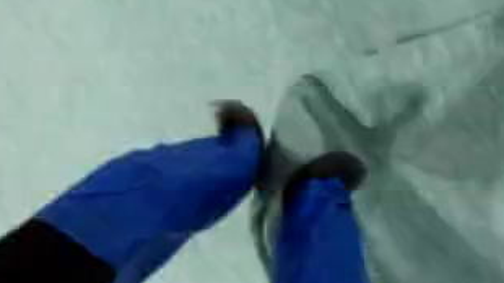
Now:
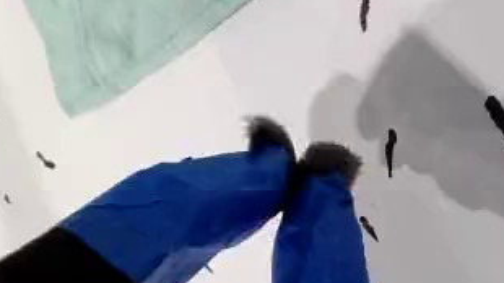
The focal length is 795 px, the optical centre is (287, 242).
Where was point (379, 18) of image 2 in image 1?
out of view
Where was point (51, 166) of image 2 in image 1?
out of view
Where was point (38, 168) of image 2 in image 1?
out of view
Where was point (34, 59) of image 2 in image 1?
out of view
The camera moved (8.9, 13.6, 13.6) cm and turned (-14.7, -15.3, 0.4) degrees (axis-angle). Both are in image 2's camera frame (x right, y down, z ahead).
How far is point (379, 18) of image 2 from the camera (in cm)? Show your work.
Match in image 1: out of view, so can't triangulate
Depth by eye ≈ 15.3 cm
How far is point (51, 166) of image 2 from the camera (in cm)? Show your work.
Match in image 1: out of view, so can't triangulate
Depth by eye ≈ 25.5 cm
